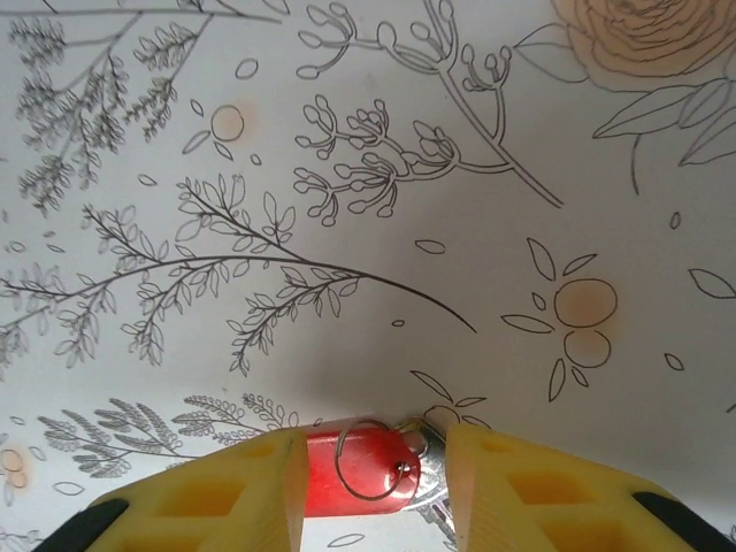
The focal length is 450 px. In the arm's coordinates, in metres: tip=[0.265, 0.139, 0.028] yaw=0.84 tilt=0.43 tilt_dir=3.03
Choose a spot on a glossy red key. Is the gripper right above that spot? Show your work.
Glossy red key: pixel (374, 454)
Going straight down, the gripper lands at: (394, 414)
Error right in the picture ~ -0.004 m
Error up in the picture ~ -0.009 m
Picture right, in the arm's axes = (cos(yaw), sin(yaw)) = (cos(0.84), sin(0.84)) = (0.667, 0.745)
Picture up, in the arm's axes = (-sin(yaw), cos(yaw)) = (-0.745, 0.667)
Move = error right * picture right + error up * picture up = -0.004 * (0.667, 0.745) + (-0.009) * (-0.745, 0.667) = (0.004, -0.009) m
New position = tip + move = (0.265, 0.139) + (0.004, -0.009) = (0.269, 0.130) m
Length of the move = sqrt(0.004**2 + (-0.009)**2) = 0.010 m
Lined up (within 0.02 m)? 0.010 < 0.02, so yes
